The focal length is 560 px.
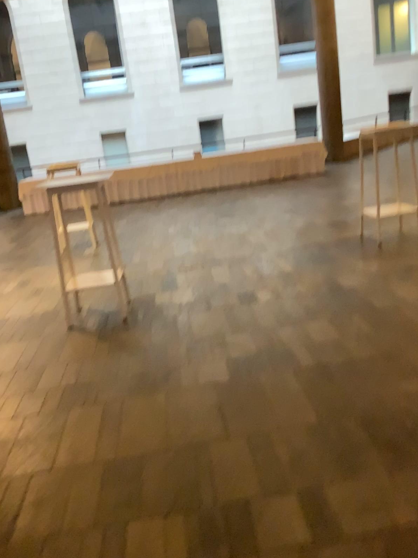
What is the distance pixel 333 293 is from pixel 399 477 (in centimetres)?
238

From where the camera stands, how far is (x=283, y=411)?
2.93 meters

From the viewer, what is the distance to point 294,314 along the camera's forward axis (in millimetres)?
4252

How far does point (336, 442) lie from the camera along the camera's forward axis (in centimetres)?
260

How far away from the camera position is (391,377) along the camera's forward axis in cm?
312

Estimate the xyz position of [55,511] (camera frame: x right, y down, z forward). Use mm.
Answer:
(-648, 980, 2399)

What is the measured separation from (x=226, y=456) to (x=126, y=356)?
1485 millimetres

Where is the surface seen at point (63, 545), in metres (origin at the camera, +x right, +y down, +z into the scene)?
(-0.56, 1.03, 2.20)

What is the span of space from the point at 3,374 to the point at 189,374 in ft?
4.44

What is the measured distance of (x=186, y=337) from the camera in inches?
161

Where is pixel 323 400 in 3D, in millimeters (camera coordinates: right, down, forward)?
(607, 645, 2978)

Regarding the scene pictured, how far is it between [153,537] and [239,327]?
2.11 metres

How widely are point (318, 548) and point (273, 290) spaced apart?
2.96 metres

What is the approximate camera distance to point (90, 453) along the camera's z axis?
279cm

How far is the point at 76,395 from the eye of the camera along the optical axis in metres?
3.43

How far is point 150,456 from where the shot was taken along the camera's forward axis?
2703 mm

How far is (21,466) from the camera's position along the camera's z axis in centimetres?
276
